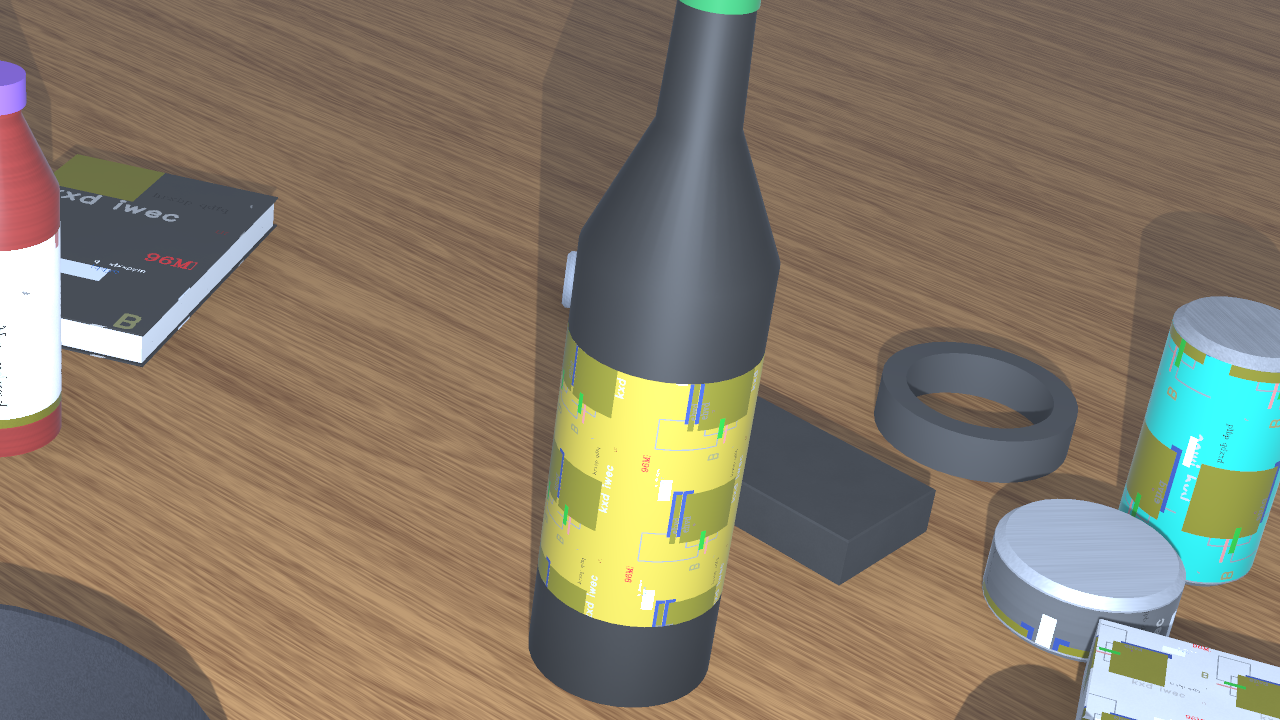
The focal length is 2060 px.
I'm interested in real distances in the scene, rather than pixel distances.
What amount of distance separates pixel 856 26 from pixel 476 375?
663 millimetres

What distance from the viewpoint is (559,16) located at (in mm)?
1528

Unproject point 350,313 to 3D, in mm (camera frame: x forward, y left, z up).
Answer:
(1082, 152, 24)

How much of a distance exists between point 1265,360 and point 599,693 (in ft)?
1.074

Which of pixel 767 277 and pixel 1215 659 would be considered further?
pixel 1215 659

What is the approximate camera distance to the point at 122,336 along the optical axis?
1003mm

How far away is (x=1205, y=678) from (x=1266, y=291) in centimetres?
47.6

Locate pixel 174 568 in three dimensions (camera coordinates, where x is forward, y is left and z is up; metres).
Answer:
(0.866, 0.196, -0.088)

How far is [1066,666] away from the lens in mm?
886

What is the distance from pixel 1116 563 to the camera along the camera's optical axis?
898 millimetres

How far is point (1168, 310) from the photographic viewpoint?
3.985 ft

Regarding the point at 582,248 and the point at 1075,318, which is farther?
the point at 1075,318

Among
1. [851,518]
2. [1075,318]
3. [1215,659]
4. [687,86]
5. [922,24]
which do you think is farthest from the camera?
[922,24]

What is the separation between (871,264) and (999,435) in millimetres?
234

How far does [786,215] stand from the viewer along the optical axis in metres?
1.264

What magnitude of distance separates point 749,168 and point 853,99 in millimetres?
729

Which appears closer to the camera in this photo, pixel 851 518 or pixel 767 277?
pixel 767 277

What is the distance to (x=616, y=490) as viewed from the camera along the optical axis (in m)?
0.776

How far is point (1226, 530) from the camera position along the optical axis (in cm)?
93.6

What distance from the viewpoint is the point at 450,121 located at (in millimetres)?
1326

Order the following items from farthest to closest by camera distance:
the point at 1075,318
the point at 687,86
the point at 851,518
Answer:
1. the point at 1075,318
2. the point at 851,518
3. the point at 687,86

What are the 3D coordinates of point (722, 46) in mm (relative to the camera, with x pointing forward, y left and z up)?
(714, -29, 109)

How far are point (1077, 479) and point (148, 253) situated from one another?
0.491m
